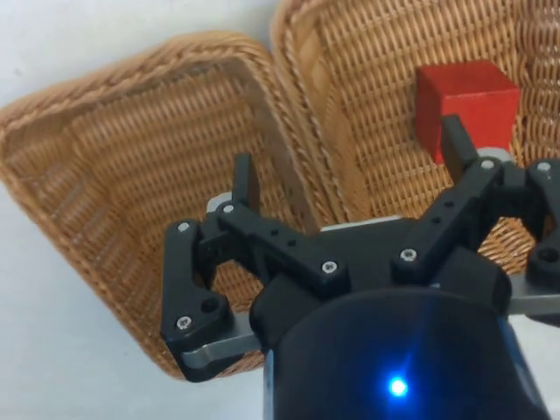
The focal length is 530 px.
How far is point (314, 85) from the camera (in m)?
0.340
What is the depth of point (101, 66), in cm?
37.4
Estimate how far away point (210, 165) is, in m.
0.419
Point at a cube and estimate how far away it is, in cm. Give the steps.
Location: (464, 98)
Endpoints: (415, 116), (518, 106)
Apparent size = √((518 - 415)² + (116 - 106)²) = 103 px
Physical size ≈ 7.2 cm
Depth = focal length × physical size / apparent size = 530 × 7.2 / 103 = 37.0 cm
